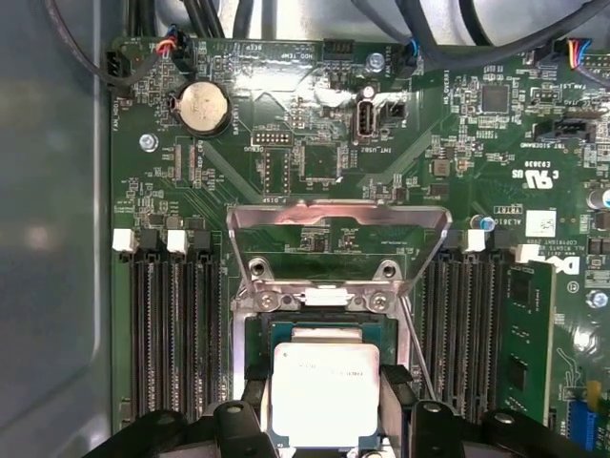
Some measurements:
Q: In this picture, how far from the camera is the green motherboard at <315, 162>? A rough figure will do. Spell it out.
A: sixteen centimetres
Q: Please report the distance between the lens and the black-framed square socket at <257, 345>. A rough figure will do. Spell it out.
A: sixteen centimetres
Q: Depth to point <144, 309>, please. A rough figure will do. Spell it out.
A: sixteen centimetres
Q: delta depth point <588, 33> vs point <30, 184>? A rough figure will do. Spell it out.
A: six centimetres
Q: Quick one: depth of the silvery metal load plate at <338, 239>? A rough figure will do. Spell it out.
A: sixteen centimetres
